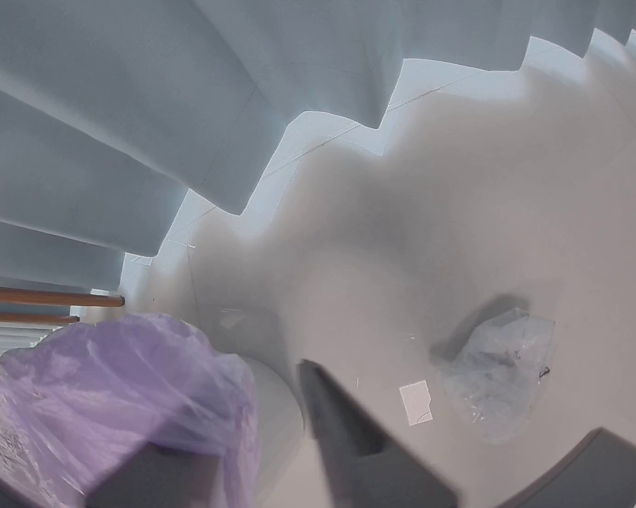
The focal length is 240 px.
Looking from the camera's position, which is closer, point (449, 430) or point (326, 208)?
point (449, 430)

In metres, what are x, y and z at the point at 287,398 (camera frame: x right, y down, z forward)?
(-0.031, 0.178, 0.264)

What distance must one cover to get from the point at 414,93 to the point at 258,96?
9.19 inches

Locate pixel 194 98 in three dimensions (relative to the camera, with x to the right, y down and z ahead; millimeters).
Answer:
(-118, -159, 189)

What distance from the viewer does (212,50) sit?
0.18 metres

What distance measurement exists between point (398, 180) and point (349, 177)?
0.218ft

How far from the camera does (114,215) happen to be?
267 millimetres

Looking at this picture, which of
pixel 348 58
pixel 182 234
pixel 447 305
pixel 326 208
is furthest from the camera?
pixel 182 234

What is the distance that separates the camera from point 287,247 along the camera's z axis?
1.114 ft

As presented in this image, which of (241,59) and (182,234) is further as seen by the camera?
(182,234)

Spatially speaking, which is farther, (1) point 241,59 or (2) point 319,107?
(2) point 319,107

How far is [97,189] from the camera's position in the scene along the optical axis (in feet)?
0.76

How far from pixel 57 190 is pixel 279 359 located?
0.38 meters

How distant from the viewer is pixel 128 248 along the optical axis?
0.31 m

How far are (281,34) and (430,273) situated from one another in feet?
1.00

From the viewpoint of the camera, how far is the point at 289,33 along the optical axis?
0.18 m

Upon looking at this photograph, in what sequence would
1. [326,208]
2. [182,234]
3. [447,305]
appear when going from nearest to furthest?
[447,305] → [326,208] → [182,234]

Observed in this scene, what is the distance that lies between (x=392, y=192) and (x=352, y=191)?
0.177 feet

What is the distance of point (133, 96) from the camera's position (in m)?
0.14

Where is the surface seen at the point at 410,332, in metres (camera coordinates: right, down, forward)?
(0.107, 0.089, 0.264)

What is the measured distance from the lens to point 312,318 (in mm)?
308

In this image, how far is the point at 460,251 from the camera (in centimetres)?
26.0

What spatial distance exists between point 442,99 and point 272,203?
304 mm
